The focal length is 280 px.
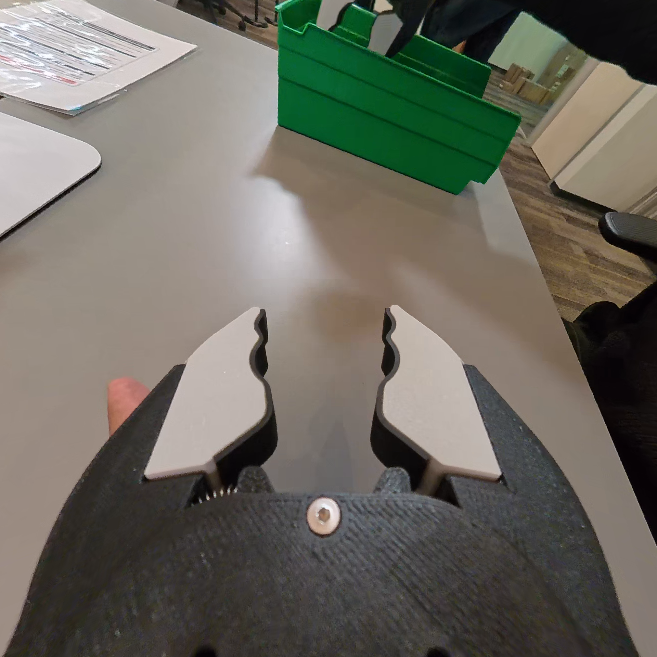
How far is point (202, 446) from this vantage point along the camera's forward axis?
2.59 inches

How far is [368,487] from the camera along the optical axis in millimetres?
157

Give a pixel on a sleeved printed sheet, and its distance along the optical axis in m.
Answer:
[71, 53], 0.319 m

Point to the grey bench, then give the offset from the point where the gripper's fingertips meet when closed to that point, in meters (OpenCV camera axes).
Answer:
(213,231), offset (-0.095, -0.072, 0.087)

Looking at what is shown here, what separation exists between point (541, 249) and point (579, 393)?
7.127 feet

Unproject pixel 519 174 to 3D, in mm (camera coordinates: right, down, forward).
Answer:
(1819, -1468, 2619)

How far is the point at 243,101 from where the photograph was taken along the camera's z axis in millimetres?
371

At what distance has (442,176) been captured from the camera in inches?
14.56

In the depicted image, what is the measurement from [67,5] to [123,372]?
0.575 m

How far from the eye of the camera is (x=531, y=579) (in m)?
0.043

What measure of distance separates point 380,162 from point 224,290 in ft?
0.976

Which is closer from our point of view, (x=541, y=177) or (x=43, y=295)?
(x=43, y=295)

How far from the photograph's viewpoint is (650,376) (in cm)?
26.8

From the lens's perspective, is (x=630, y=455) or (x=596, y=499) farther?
(x=630, y=455)

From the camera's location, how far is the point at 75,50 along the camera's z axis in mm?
324

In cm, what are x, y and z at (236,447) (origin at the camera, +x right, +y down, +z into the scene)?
(-2.2, 2.8, 6.5)

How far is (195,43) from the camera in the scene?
0.434 metres

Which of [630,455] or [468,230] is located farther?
[468,230]

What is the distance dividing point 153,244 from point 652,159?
3.562m
